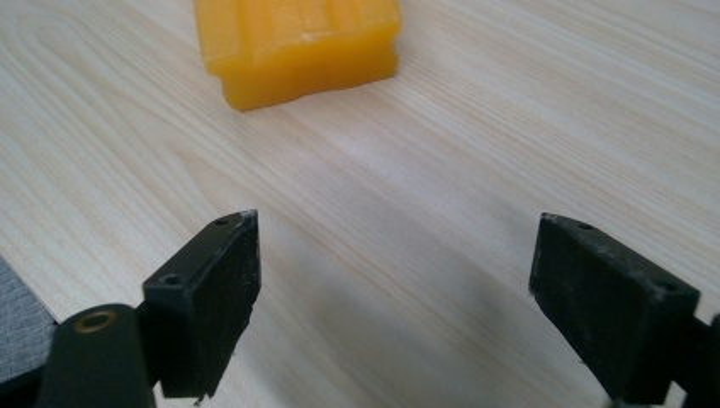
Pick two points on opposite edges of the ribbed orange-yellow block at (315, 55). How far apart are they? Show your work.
True size ≈ 7.0 cm
Opposite edges: (202, 55), (396, 55)
Apparent size = 396 - 202 = 194 px
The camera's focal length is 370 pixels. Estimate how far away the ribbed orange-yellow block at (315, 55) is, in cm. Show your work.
Depth = focal length · true size / apparent size = 370 · 7.0 / 194 = 13.4 cm
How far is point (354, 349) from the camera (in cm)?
11.9
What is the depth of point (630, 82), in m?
0.149
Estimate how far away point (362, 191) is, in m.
0.137
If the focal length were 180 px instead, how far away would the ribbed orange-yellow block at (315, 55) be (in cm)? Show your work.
Depth = focal length · true size / apparent size = 180 · 7.0 / 194 = 6.5 cm
